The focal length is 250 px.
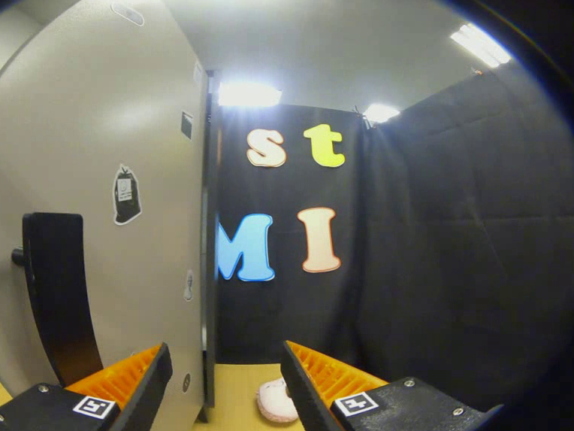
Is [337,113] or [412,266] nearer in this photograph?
[412,266]

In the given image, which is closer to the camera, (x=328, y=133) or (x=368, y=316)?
(x=368, y=316)

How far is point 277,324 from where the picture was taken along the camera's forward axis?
0.93 metres

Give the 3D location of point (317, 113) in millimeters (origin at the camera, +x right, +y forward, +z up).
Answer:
(227, 1402, 725)

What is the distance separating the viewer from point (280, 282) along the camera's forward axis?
39.00 inches

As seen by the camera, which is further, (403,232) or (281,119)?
(281,119)

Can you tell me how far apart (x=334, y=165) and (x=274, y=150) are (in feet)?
1.07

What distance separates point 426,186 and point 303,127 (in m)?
0.78

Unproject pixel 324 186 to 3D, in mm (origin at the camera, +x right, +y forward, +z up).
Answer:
(193, 1192, 161)

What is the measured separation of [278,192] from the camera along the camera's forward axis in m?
1.14

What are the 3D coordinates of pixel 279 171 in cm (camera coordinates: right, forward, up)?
(-2.9, 119.1, 25.0)

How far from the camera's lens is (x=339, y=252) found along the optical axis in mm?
1073

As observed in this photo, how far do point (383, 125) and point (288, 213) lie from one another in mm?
797

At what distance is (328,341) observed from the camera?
938 mm

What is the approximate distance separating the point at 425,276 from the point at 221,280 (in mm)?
817

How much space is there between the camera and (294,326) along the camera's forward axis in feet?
3.08

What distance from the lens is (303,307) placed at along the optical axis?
3.186 ft

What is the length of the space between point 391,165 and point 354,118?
52.7 cm

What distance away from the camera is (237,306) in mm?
910

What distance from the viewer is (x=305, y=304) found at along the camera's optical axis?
3.204 ft

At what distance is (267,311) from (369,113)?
1572 millimetres
